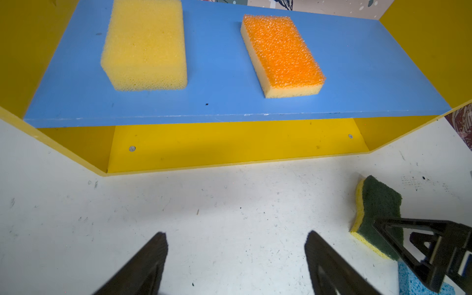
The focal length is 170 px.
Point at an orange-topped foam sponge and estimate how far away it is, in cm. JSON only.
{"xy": [289, 73], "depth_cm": 17.9}
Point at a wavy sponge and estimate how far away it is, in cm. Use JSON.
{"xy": [143, 63], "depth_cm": 14.6}
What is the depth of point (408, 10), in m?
0.274
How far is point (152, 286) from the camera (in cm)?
8.1
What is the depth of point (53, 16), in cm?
16.9
